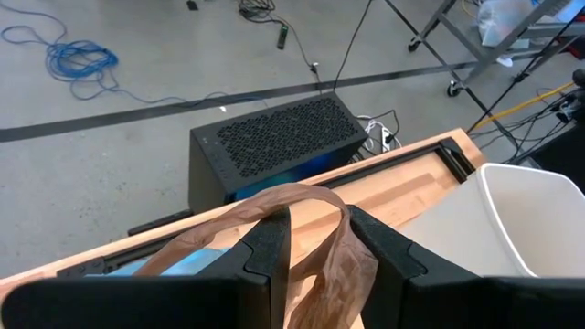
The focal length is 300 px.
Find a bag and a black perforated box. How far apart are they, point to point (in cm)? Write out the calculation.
Bag: pixel (330, 307), depth: about 7.7 cm
Black perforated box: pixel (257, 145), depth: about 94.6 cm
Gap in the image plane: about 16.5 cm
Depth gap = 94.6 - 7.7 = 86.9 cm
Distance = sqrt(gap in the image plane^2 + depth gap^2) = sqrt(16.5^2 + 86.9^2) = 88.5 cm
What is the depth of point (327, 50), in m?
2.418
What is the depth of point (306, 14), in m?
2.631
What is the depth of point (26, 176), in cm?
124.6
